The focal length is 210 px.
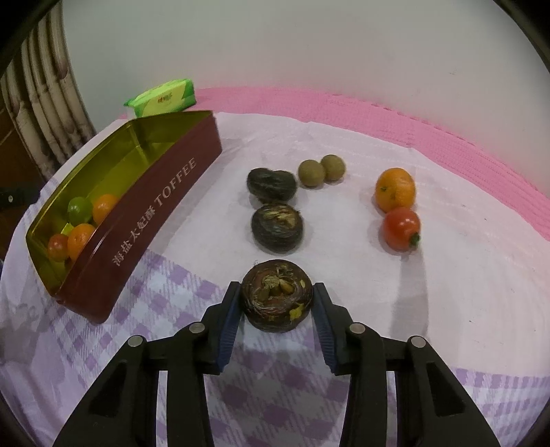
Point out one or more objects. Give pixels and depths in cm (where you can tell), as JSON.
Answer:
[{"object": "gold-lined toffee tin", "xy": [179, 179], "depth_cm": 17.6}, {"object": "green tissue pack", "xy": [165, 98], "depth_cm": 30.7}, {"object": "tomato", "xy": [401, 229], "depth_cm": 12.8}, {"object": "curtain", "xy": [41, 86]}, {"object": "pink mat", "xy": [413, 120], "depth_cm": 28.3}, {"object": "dark brown water chestnut", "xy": [277, 299]}]

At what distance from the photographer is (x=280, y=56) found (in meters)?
0.316

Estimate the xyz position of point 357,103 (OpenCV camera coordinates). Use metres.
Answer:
(0.149, -0.234, 0.315)

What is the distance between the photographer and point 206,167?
213mm

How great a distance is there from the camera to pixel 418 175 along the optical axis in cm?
18.7

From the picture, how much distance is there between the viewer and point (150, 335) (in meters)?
0.113

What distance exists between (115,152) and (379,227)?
0.353 metres

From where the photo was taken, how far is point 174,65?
1.278 feet

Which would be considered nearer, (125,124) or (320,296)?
(320,296)

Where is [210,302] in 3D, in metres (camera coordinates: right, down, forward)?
(-0.042, 0.046, 0.128)

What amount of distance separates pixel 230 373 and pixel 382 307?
10.2 centimetres

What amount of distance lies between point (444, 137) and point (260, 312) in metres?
0.399

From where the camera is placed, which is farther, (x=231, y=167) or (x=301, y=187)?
(x=231, y=167)

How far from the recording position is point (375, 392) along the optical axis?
45 mm

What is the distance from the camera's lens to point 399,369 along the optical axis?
6.2 centimetres

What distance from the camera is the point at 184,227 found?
0.548ft

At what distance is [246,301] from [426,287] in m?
0.125

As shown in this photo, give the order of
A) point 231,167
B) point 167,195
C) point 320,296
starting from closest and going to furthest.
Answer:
point 320,296 < point 167,195 < point 231,167
